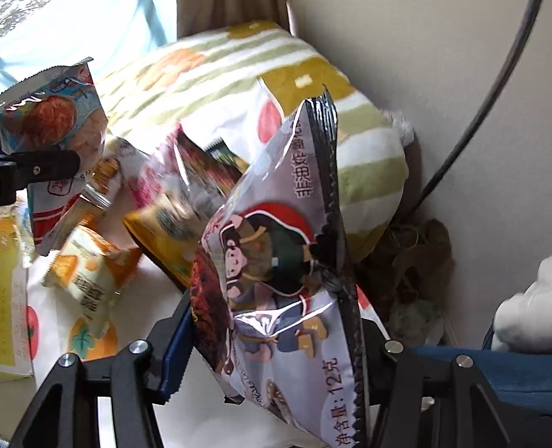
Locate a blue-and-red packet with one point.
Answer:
[57,120]

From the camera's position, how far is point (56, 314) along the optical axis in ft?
0.720

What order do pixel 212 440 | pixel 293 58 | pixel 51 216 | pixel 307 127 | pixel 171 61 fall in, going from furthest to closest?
1. pixel 171 61
2. pixel 293 58
3. pixel 212 440
4. pixel 51 216
5. pixel 307 127

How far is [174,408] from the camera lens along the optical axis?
173 mm

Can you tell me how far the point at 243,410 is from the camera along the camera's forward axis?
171mm

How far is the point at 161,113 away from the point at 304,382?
79.3cm

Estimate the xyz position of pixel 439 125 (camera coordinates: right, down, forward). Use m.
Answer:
(0.437, -0.264, 0.547)

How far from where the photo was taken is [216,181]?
7.87 inches

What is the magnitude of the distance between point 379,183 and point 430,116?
0.295 metres

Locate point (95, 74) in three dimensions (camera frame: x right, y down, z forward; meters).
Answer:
(-1.026, -0.881, 1.025)

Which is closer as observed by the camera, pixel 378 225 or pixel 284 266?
pixel 284 266

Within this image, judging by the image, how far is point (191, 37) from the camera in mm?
904

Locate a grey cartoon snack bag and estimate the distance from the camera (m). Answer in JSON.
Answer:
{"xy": [285, 280], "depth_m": 0.074}

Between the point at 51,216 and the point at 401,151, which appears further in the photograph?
the point at 401,151

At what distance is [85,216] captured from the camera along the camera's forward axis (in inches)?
9.50

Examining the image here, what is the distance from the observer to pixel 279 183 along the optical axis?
78mm

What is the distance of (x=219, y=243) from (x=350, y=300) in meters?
0.047

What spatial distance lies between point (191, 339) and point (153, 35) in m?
1.582

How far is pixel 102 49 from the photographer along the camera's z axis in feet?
3.051
